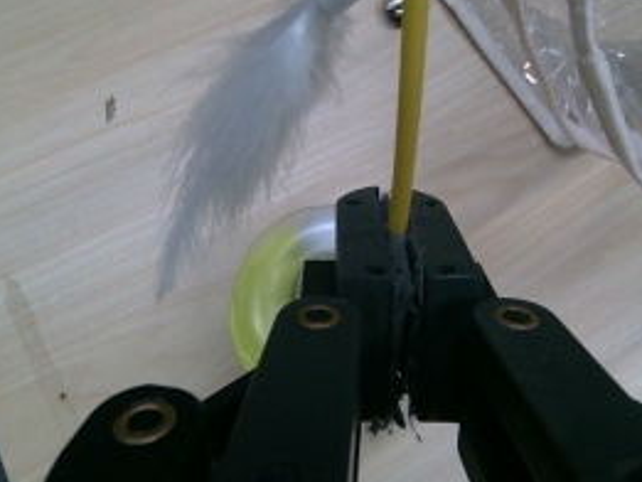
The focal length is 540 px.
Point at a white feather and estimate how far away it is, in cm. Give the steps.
Pixel: (242, 121)
Edges: (210, 89), (295, 142)
Size in the image = √((295 − 210)² + (142 − 89)²) = 100 px
Real size ≈ 5.8 cm
Distance from the camera = focal length × real size ÷ size in the image = 540 × 5.8 ÷ 100 = 31.3 cm
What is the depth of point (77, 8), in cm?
31.4
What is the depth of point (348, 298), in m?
0.085
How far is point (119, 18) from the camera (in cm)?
31.4
